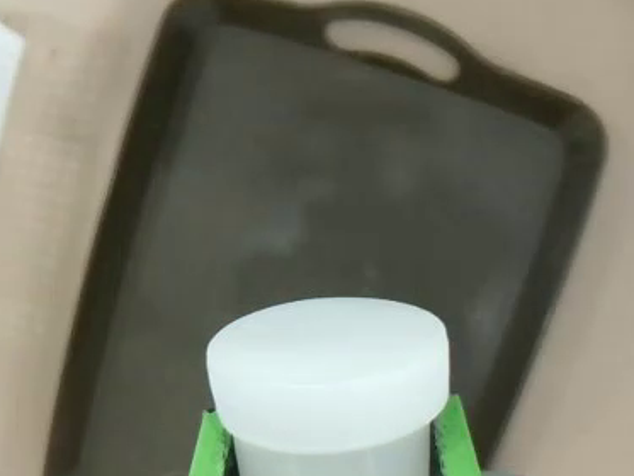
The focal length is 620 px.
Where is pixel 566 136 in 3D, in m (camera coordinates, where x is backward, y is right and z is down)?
(-0.358, 0.153, -0.065)

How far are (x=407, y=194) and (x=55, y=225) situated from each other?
242 mm

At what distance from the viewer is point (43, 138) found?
409 mm

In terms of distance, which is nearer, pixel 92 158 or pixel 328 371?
pixel 328 371

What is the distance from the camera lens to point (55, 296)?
41.2 cm

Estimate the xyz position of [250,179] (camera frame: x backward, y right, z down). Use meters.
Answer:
(-0.388, -0.042, -0.037)

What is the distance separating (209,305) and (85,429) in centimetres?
13.5

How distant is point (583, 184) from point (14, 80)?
398 millimetres

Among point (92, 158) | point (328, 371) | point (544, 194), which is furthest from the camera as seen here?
point (92, 158)

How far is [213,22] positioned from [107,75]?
0.279 ft

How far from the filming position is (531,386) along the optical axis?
379 millimetres

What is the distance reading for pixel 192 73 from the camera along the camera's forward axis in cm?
38.7

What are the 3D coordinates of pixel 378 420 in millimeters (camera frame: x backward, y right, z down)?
(-118, 12, 36)

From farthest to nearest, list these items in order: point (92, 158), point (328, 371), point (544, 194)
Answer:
1. point (92, 158)
2. point (544, 194)
3. point (328, 371)

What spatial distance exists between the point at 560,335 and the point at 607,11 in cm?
22.0

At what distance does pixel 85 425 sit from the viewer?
0.408 meters

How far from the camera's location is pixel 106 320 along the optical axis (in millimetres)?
399

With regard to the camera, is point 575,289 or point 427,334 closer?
point 427,334

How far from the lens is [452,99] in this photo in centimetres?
37.0

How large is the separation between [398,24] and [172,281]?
0.706 feet

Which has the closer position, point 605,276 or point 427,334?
point 427,334

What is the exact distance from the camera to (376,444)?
119 millimetres

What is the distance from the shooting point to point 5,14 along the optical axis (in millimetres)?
412
